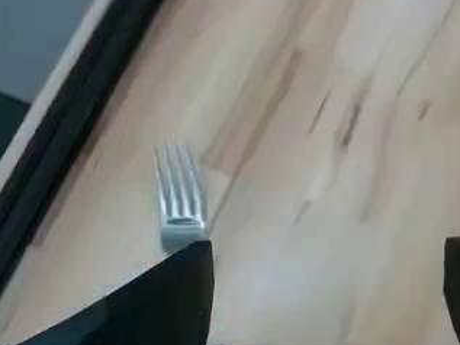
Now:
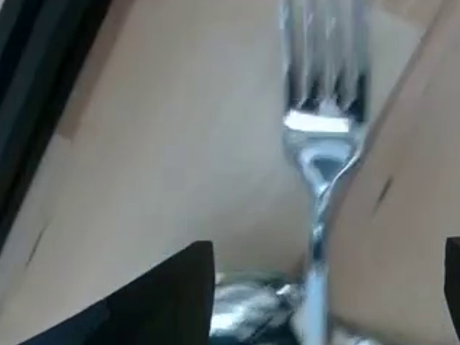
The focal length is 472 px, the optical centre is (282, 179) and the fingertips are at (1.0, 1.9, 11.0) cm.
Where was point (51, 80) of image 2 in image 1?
[31, 215]
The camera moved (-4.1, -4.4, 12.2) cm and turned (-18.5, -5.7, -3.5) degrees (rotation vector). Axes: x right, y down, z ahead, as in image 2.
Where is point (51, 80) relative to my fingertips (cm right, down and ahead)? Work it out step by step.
Same point in image 1: (31, 215)
Lens distortion: small, but there's too little parallax to triangulate reliably
Depth ≈ 14.9 cm
Right of the camera = (x - centre x) × depth / focal length = (51 - 282) × 14.9 / 472 = -7.3 cm
Down from the camera = (y - centre y) × depth / focal length = (80 - 179) × 14.9 / 472 = -3.1 cm
Offset = (right, down, depth) - fingertips = (-7.3, -3.1, 14.9) - (1.0, 1.9, 11.0) = (-8.3, -5.0, 3.9) cm
Between the fingers? no
